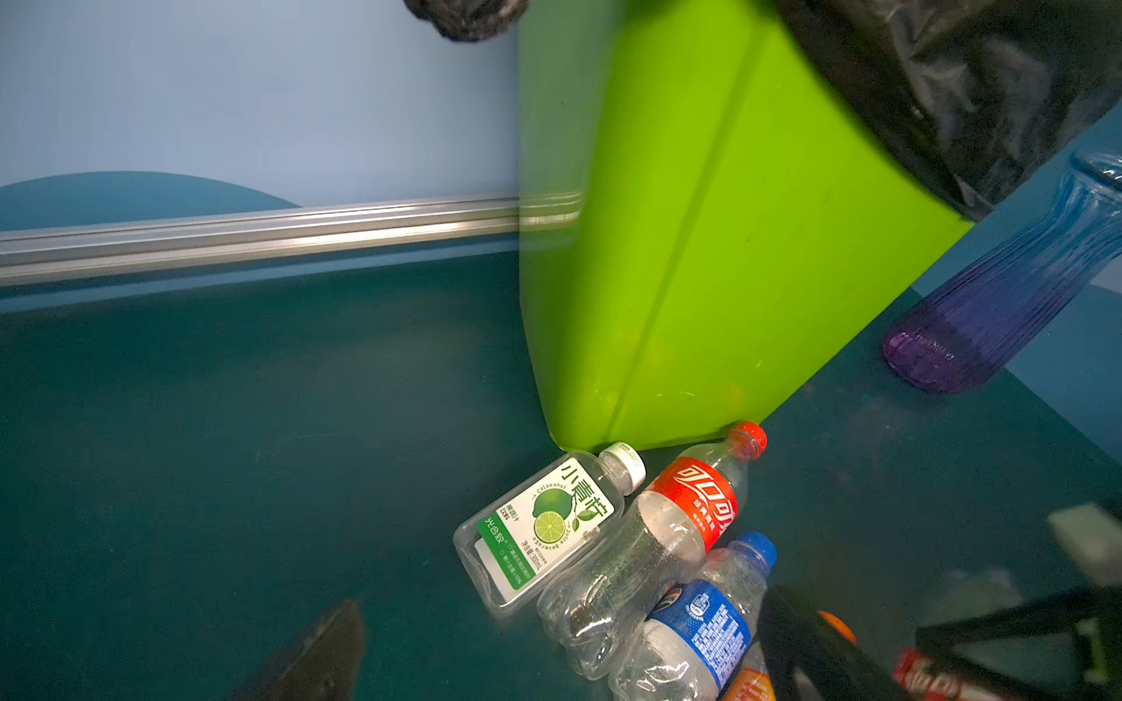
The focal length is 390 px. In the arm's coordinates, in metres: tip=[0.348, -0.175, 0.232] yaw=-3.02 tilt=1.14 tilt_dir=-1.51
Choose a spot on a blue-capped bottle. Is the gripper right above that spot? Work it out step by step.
Blue-capped bottle: at (679, 660)
Spot straight below the gripper: (513, 674)
Offset right in the image ~ 0.097 m
Offset up in the image ~ 0.002 m
Image right, in the arm's axes = (cos(yaw), sin(yaw)) = (cos(-3.02), sin(-3.02)) = (-0.993, -0.121)
Image up, in the arm's axes = (-sin(yaw), cos(yaw)) = (0.121, -0.993)
Move = offset right * image right + offset up * image up = 0.097 * (-0.993, -0.121) + 0.002 * (0.121, -0.993) = (-0.096, -0.014) m
Goal = tip + move = (0.348, -0.175) + (-0.096, -0.014) = (0.252, -0.189) m
Distance to move = sqrt((-0.096)**2 + (-0.014)**2) = 0.097 m
Lined up (within 0.02 m)? 0.097 >= 0.02, so no
